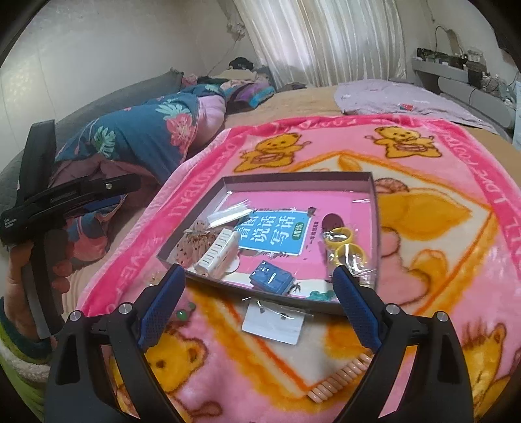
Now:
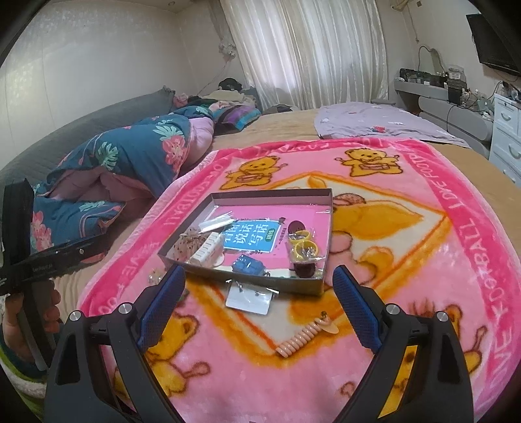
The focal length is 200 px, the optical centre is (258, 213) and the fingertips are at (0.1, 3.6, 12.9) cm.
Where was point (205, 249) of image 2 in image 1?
[215, 253]
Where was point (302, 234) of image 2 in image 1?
[342, 232]
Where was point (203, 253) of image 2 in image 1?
[212, 258]
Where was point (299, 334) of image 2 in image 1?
[338, 374]
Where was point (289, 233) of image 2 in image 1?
[325, 230]
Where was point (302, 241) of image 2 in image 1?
[345, 246]
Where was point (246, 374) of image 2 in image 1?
[268, 419]
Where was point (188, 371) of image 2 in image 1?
[196, 410]
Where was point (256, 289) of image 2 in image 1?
[282, 311]
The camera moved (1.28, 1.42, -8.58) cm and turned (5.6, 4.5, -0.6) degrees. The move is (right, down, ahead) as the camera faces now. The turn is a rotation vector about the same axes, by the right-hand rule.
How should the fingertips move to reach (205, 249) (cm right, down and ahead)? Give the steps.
Match in image 1: (215, 253)
Lens distortion: small
With the camera's turn undone = (215, 253) rotated by (-5.6, -4.5, 0.6) degrees = (196, 274)
Shift in y = 274 - 249 = 25 px
Pixels from centre = 274 - 213 = 61 px
Depth = (focal length * move down - pixels from centre * move ahead) / shift = (200 * 1.42 - 61 * (-8.58)) / 25 = (284 - (-523.38)) / 25 = 807.38 / 25 = 32.3 cm
Right of the camera ~ -8.8 cm
Down from the camera ~ 6.0 cm
From the fingertips = (right, down, depth) - fingertips = (-8.8, 6.0, 32.3) - (0.1, 3.6, 12.9) = (-8.9, 2.4, 19.4) cm
Is that point where the fingertips would close? no
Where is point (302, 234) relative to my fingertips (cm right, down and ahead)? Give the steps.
Match in image 1: (342, 232)
Lens distortion: too large to triangulate
Depth ~ 32.4 cm
Right of the camera ~ 7.4 cm
Down from the camera ~ 3.4 cm
From the fingertips = (right, down, depth) - fingertips = (7.4, 3.4, 32.4) - (0.1, 3.6, 12.9) = (7.3, -0.2, 19.5) cm
Is that point where the fingertips would close? no
